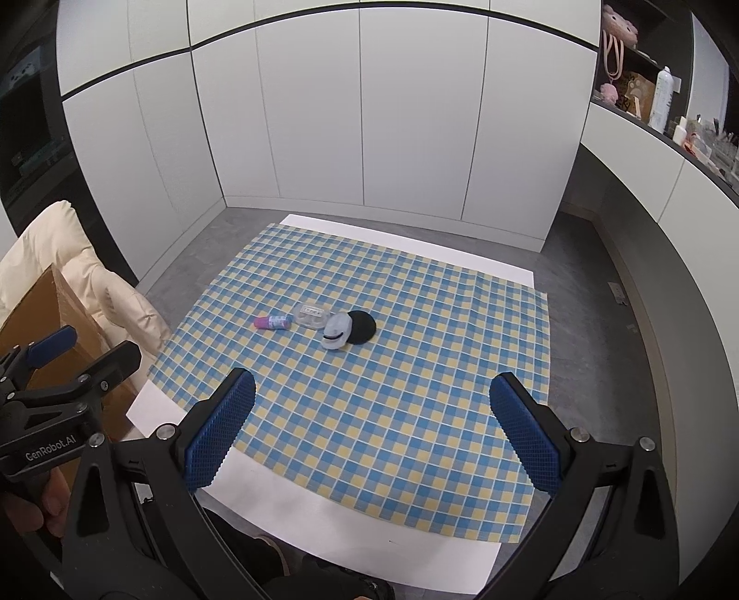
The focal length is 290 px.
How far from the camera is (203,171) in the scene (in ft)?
4.231

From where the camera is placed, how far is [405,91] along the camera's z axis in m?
0.894

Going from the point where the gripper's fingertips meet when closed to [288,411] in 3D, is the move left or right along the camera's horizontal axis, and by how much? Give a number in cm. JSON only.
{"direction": "left", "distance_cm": 10.5}

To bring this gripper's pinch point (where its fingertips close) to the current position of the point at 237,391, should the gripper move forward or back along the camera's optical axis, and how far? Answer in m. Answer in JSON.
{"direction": "back", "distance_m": 0.040}

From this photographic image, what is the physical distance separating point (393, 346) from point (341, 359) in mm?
75

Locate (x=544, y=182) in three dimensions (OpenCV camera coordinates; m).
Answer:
(0.742, -0.466, 0.983)

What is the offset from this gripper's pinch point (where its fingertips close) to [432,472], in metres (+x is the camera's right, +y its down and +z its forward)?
(0.070, 0.173, 0.146)

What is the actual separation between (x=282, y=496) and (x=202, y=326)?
0.301 m

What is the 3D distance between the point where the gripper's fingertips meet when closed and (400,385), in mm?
244

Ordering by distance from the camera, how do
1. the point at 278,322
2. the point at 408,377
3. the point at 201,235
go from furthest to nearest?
1. the point at 201,235
2. the point at 278,322
3. the point at 408,377

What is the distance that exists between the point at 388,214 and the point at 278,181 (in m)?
0.604

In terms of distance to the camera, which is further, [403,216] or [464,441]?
[403,216]

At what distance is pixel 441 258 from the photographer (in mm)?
519

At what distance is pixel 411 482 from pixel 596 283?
1.401 m

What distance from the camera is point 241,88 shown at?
988 millimetres

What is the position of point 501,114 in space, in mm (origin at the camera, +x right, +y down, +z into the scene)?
(500, -676, 850)

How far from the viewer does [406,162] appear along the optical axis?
3.697 ft

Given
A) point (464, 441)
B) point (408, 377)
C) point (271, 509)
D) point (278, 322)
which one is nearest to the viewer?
point (271, 509)

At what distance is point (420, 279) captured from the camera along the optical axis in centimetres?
48.3

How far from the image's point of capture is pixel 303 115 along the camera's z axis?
3.479 ft

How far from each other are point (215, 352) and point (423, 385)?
310 mm

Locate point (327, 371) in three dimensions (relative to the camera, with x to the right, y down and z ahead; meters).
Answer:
(-0.058, 0.108, 0.369)

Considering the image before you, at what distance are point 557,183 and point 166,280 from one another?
1869 mm

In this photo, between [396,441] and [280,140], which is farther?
[280,140]

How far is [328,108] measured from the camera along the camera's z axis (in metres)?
1.016

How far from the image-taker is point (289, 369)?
37.0cm

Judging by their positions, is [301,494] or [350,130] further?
[350,130]
